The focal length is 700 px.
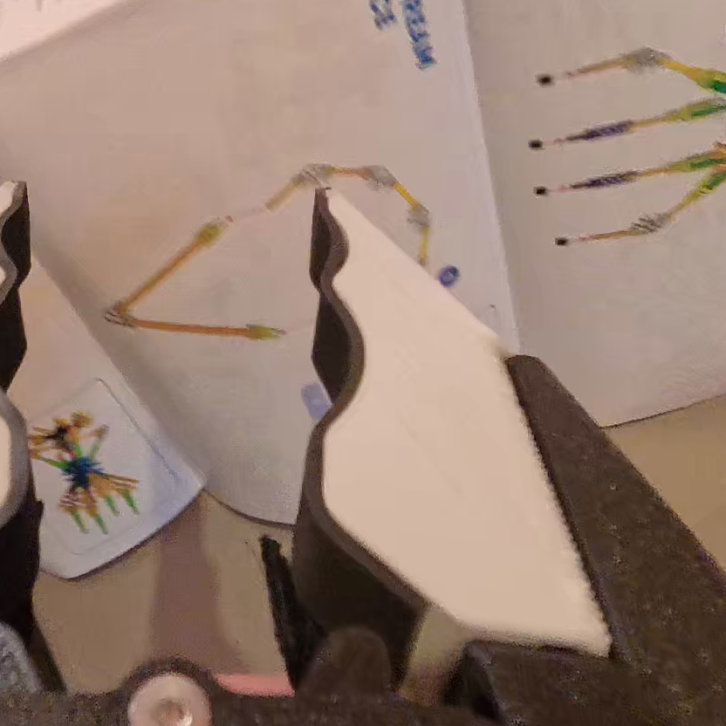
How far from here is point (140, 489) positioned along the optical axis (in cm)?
26.7

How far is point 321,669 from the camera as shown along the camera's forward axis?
6.4 cm

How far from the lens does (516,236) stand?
0.208m

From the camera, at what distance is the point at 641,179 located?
0.654ft

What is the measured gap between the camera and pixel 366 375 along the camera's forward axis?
0.303ft

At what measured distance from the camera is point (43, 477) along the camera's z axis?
9.76 inches

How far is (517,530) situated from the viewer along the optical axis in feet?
0.259

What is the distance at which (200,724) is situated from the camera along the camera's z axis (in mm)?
54

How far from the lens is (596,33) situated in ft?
0.555
